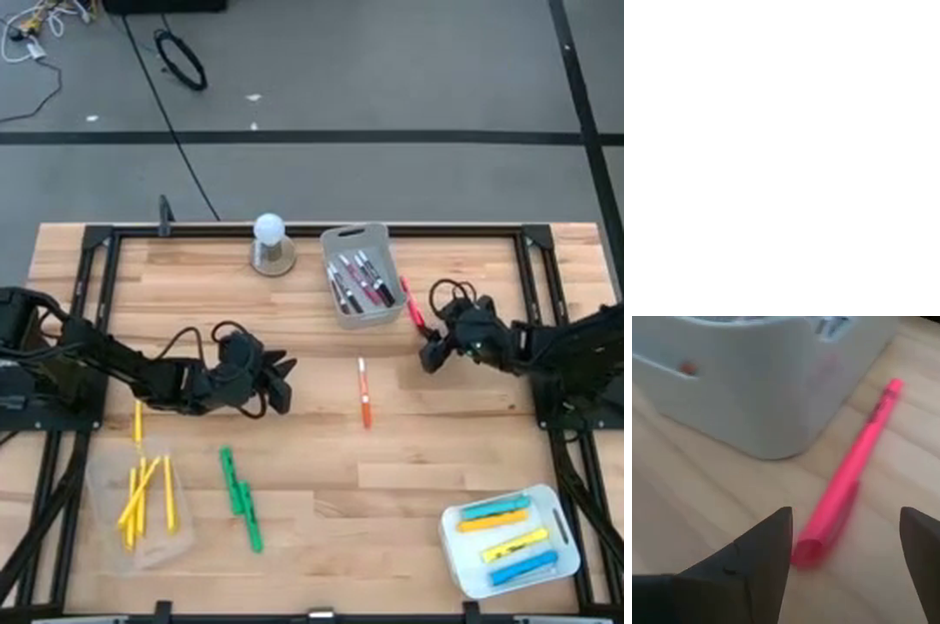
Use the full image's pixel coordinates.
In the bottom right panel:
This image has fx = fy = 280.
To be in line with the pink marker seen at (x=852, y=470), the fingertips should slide 0.2 in to the right.
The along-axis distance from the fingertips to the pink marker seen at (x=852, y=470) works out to 1.5 in.
